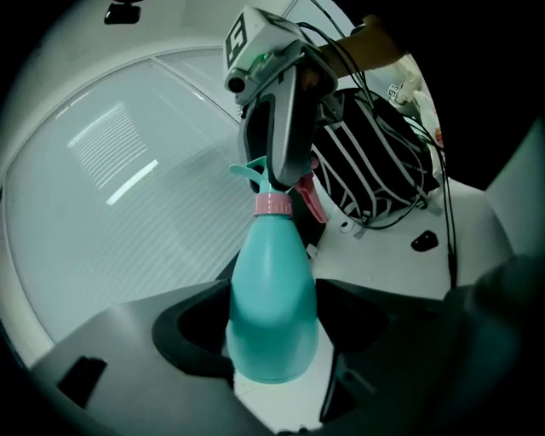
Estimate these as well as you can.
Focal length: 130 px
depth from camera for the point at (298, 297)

about 6.9 cm

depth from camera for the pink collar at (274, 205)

about 8.6 cm

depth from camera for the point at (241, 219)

about 44.2 cm

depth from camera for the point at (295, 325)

about 6.3 cm

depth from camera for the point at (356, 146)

about 26.1 cm

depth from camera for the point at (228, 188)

about 44.1 cm

